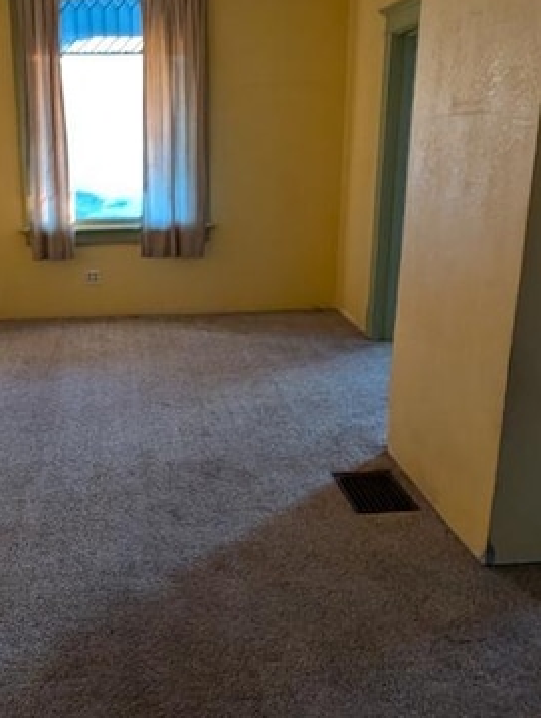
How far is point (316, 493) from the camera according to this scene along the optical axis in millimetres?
2688

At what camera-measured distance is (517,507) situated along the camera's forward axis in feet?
7.39

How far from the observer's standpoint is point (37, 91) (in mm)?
4210

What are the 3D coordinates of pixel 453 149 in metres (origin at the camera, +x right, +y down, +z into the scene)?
(0.57, -0.69, 2.34)

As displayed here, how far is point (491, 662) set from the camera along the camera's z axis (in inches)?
75.6

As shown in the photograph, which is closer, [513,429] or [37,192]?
[513,429]

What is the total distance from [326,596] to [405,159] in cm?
294

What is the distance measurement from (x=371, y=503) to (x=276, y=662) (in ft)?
2.93

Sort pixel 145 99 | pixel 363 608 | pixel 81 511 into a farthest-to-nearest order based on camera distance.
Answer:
pixel 145 99 > pixel 81 511 > pixel 363 608

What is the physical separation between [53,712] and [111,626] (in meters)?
0.32

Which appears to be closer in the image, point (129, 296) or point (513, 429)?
point (513, 429)

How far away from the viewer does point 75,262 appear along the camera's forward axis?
15.5 ft

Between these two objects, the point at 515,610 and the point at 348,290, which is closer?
the point at 515,610

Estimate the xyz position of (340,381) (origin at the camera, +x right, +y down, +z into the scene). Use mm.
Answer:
(340, 108, 3809)

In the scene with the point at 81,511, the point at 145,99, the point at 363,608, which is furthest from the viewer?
the point at 145,99

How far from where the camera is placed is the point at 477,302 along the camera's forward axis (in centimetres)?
225

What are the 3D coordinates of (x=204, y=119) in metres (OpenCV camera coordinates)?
(-0.47, -1.58, 4.50)

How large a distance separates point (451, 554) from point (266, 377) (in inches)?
65.7

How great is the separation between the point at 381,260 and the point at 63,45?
245 cm

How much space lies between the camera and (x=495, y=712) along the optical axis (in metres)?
1.76

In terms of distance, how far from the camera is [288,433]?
3179 millimetres

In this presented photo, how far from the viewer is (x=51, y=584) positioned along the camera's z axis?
2.08 meters

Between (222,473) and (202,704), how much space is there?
116 cm
